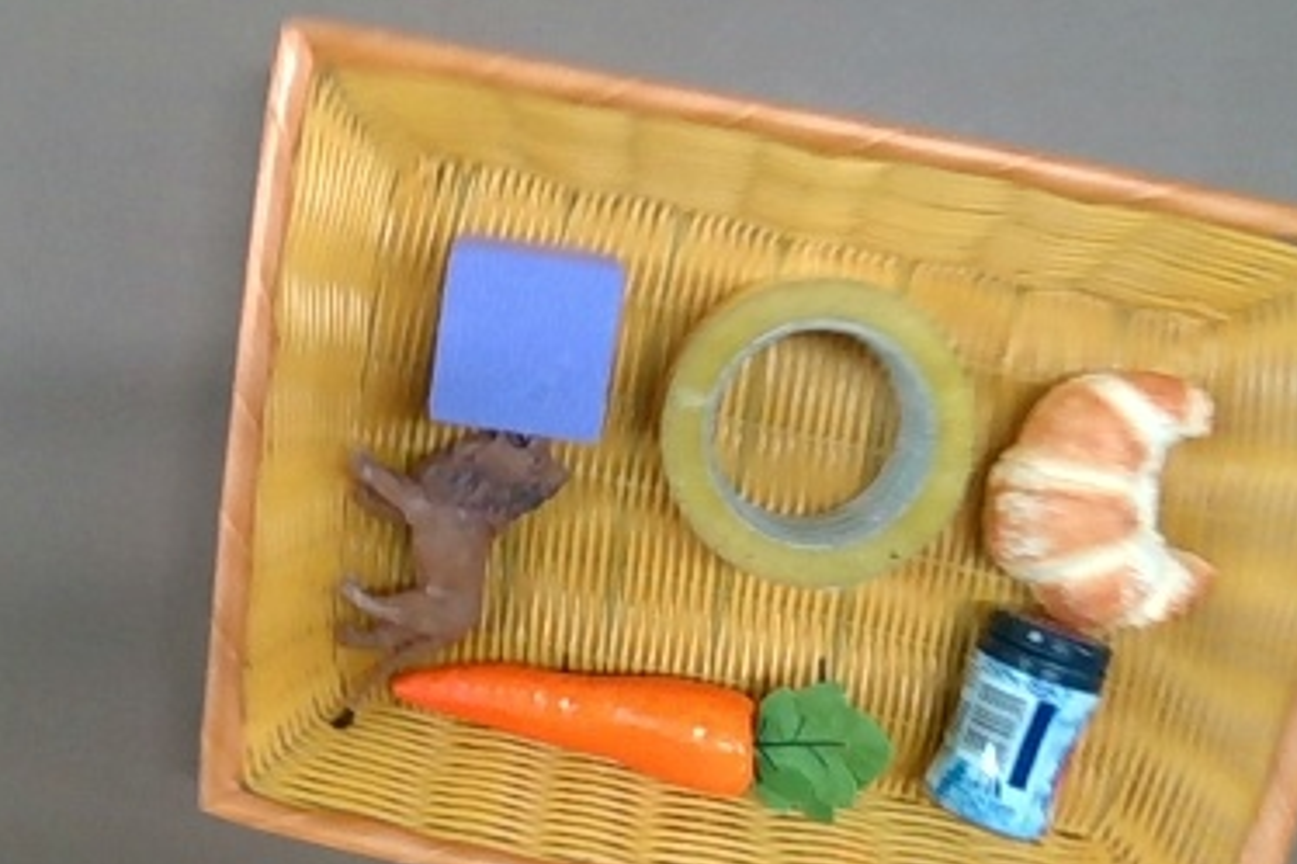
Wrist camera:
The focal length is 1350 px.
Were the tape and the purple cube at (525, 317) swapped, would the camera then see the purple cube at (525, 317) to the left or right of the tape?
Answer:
Right
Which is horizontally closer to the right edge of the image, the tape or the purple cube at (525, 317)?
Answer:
The tape
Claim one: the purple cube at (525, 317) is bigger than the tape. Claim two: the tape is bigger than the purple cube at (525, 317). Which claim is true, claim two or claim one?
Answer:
Claim two
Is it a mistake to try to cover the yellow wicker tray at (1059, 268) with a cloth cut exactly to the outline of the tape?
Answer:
Yes
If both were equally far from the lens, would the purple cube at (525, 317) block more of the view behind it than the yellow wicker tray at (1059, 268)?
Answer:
No
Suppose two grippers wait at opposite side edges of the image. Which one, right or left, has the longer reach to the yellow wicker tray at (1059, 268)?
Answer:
Left
